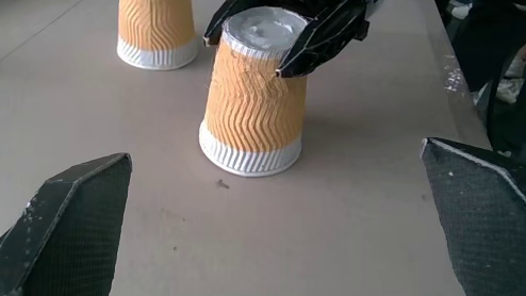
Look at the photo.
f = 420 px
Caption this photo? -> Black gripper fingers touch an item with ridged orange sides on a plain grey surface.
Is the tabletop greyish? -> Yes, it's greyish.
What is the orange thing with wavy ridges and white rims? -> Cup
Please estimate the real-world length of the upturned yellow-orange paper cup at pixel 253,105, taking its longest visible dimension. Use m. -> about 0.104 meters
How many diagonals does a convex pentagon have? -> A convex pentagon has five diagonals.
